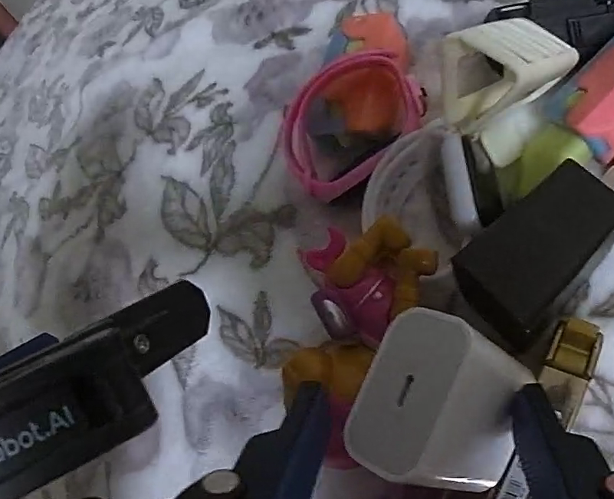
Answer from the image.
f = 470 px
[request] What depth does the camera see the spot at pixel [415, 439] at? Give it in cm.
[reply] About 10.0cm
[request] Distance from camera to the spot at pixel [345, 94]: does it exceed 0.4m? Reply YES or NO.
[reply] NO
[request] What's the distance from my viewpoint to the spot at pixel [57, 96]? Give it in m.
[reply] About 0.375m
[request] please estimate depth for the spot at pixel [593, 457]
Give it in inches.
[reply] About 2.9in
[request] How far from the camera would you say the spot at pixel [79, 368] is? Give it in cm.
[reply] About 7.9cm
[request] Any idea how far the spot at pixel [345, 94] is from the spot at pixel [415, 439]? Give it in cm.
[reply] About 14.1cm
